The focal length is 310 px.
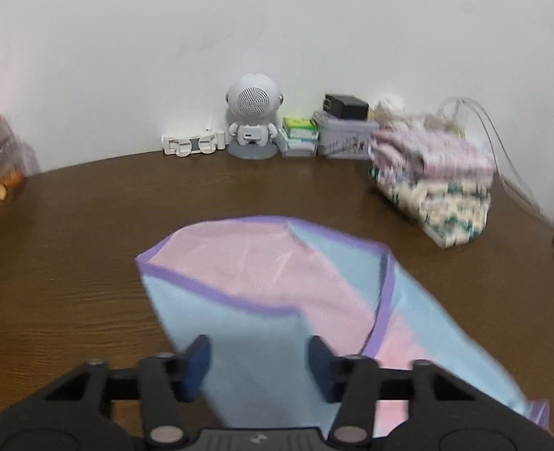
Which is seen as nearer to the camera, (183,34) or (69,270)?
(69,270)

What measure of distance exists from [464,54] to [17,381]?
32.99 inches

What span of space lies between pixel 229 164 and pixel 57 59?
14.22 inches

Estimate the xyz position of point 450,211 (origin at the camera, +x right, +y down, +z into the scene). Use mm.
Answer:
(221, -24, 355)

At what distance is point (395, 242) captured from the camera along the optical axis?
342 mm

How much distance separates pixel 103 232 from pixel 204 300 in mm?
173

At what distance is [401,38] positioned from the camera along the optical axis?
468 mm

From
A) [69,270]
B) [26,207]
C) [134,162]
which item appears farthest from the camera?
[134,162]

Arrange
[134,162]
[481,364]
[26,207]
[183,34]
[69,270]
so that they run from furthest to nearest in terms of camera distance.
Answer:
[134,162] → [183,34] → [26,207] → [69,270] → [481,364]

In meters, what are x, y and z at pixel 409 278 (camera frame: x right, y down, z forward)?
(0.130, 0.049, 0.282)

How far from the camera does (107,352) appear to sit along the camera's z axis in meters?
0.204

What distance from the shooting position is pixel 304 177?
0.450 m

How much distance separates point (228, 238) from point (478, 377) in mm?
269

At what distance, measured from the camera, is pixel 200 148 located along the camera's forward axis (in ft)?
1.614

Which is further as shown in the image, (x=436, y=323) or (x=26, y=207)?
(x=26, y=207)

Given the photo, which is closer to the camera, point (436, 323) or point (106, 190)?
point (436, 323)

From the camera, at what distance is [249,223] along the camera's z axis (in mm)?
337

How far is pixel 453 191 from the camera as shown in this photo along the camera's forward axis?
34.7 cm

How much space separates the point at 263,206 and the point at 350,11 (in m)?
0.379

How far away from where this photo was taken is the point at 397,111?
1.649ft

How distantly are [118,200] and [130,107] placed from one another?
0.194 meters

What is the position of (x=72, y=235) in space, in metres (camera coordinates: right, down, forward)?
(-0.243, 0.005, 0.317)

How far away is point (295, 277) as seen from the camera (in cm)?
27.6
